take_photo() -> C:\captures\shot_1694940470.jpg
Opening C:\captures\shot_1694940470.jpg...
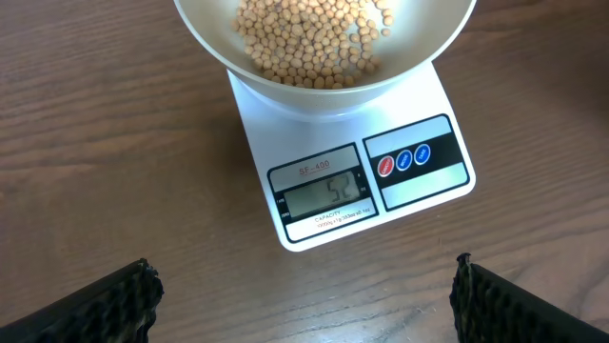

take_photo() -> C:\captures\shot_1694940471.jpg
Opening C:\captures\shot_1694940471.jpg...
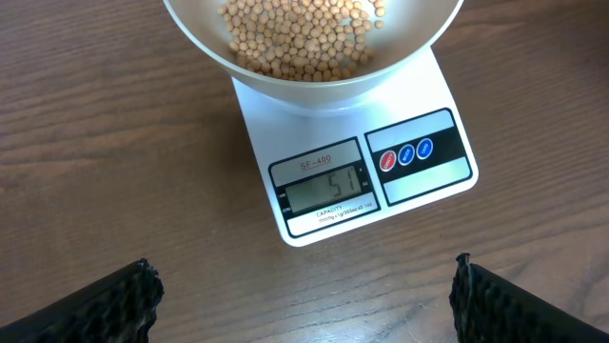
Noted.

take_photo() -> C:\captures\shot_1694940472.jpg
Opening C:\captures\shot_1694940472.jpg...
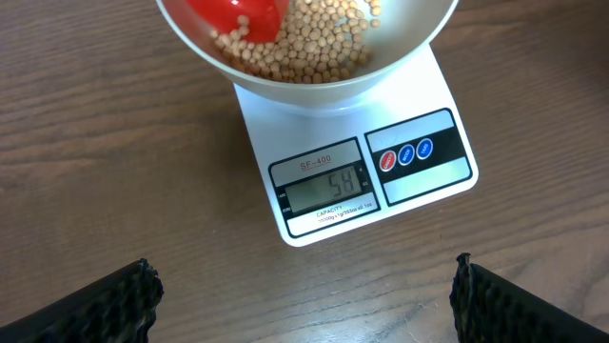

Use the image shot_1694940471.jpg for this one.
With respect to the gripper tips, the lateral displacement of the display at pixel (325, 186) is 1.3 cm to the right.
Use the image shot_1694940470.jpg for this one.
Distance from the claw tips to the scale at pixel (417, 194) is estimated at 15.3 cm.
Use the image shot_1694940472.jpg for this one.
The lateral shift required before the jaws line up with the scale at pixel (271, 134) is 2.5 cm to the left.
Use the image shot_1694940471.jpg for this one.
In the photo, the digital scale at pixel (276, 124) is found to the left of the gripper.
